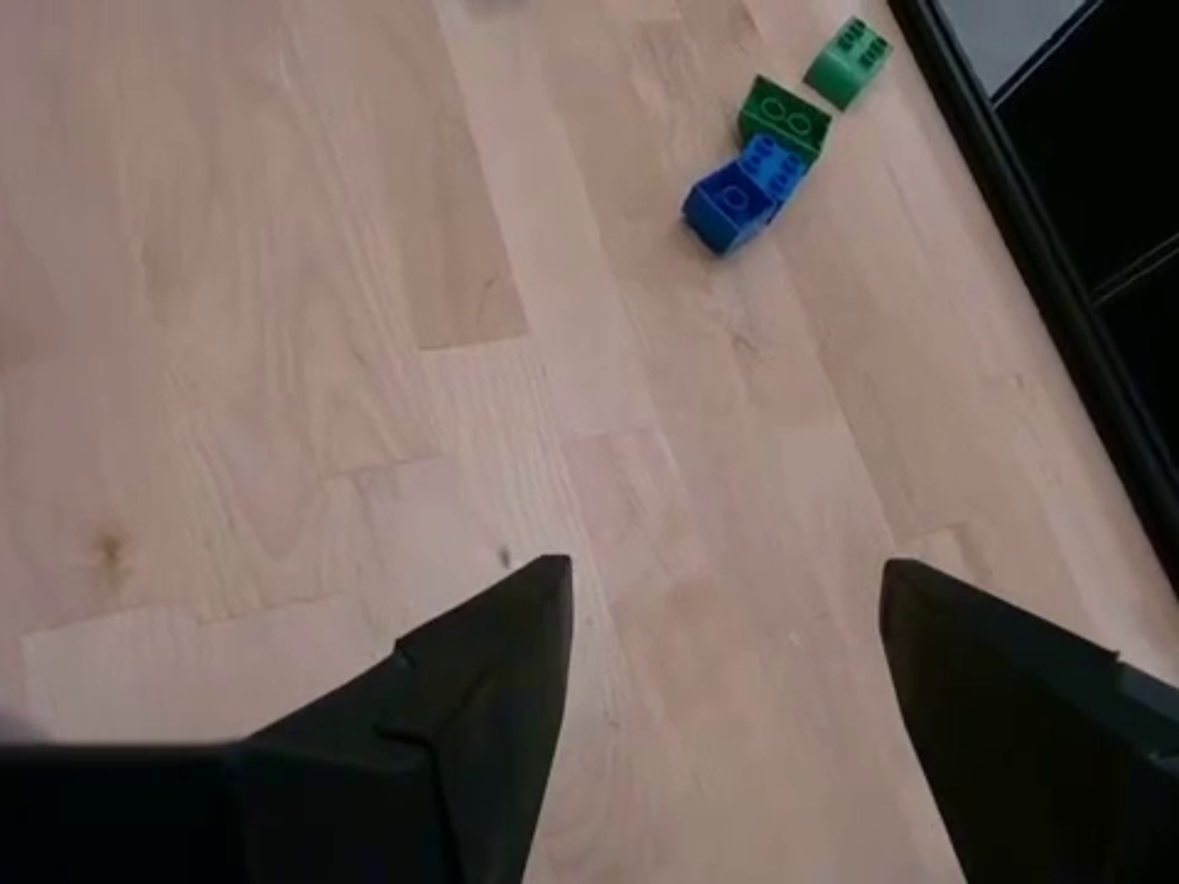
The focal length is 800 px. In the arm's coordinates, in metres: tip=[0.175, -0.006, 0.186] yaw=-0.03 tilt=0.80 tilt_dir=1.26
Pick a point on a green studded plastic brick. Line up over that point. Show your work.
Green studded plastic brick: pixel (782, 114)
Spot straight below the gripper: (541, 708)
Offset right in the image ≈ 0.106 m
Offset up in the image ≈ 0.301 m
Image right, in the arm's axes = (cos(yaw), sin(yaw)) = (cos(-0.03), sin(-0.03)) = (1.000, -0.030)
Image up, in the arm's axes = (-sin(yaw), cos(yaw)) = (0.030, 1.000)
Move = offset right * image right + offset up * image up = 0.106 * (1.000, -0.030) + 0.301 * (0.030, 1.000) = (0.115, 0.298) m
Goal = tip + move = (0.175, -0.006) + (0.115, 0.298) = (0.290, 0.292) m
Length of the move = sqrt(0.115^2 + 0.298^2) = 0.319 m
Lined up before the move (within 0.02 m)? 0.319 >= 0.02, so no
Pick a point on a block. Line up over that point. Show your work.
Block: pixel (725, 209)
Spot straight below the gripper: (541, 708)
Offset right in the image ≈ 0.072 m
Offset up in the image ≈ 0.230 m
Image right, in the arm's axes = (cos(yaw), sin(yaw)) = (cos(-0.03), sin(-0.03)) = (1.000, -0.030)
Image up, in the arm's axes = (-sin(yaw), cos(yaw)) = (0.030, 1.000)
Move = offset right * image right + offset up * image up = 0.072 * (1.000, -0.030) + 0.230 * (0.030, 1.000) = (0.079, 0.228) m
Goal = tip + move = (0.175, -0.006) + (0.079, 0.228) = (0.254, 0.222) m
Length of the move = sqrt(0.079^2 + 0.228^2) = 0.241 m
Lined up before the move (within 0.02 m)? 0.241 >= 0.02, so no
